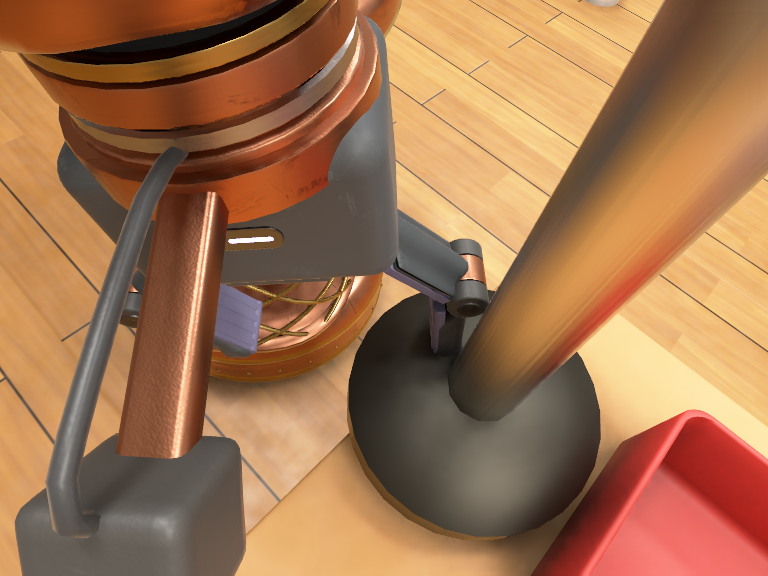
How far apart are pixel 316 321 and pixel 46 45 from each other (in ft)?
2.958

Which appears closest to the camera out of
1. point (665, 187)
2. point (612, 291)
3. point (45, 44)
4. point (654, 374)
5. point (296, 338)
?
point (45, 44)

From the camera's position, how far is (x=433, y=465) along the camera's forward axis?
0.190 metres

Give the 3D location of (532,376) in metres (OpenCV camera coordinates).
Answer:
(0.046, 0.027, 0.156)

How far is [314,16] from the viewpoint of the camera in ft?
0.274

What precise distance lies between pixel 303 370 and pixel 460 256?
3.084 feet

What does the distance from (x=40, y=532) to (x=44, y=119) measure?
1716 millimetres

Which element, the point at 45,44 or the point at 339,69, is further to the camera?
the point at 339,69

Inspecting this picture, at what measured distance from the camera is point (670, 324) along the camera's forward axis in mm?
1281

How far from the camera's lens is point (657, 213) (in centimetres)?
8.9

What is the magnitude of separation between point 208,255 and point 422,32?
77.05 inches

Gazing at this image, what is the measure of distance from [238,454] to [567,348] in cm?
9.3

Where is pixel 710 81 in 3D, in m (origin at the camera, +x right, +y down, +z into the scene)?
(0.045, -0.029, 0.069)

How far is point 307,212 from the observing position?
0.366ft

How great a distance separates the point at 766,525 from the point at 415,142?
4.688 ft

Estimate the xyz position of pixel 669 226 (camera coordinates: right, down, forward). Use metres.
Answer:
(0.052, -0.011, 0.091)

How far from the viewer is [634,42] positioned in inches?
75.29

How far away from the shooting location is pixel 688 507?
0.216 meters

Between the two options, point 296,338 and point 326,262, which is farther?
point 296,338

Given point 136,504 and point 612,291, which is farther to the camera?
point 612,291

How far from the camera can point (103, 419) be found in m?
1.028

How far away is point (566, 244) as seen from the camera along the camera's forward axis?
0.108m

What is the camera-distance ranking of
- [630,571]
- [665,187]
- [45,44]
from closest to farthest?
[45,44] < [665,187] < [630,571]
